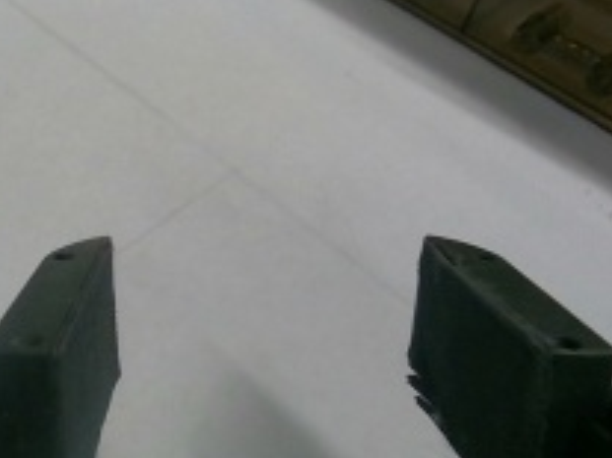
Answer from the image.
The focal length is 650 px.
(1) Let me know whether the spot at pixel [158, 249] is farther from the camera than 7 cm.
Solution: yes
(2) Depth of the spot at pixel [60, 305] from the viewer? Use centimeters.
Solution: Its depth is about 7.5 cm.
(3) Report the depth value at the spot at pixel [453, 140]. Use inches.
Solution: The spot at pixel [453, 140] sits about 8.0 in away.
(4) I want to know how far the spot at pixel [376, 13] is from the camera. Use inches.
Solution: Somewhere near 9.4 in.
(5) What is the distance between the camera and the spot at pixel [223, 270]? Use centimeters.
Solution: Somewhere near 15.3 cm.
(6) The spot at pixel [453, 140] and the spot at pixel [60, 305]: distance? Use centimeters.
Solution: That's roughly 15.1 cm.
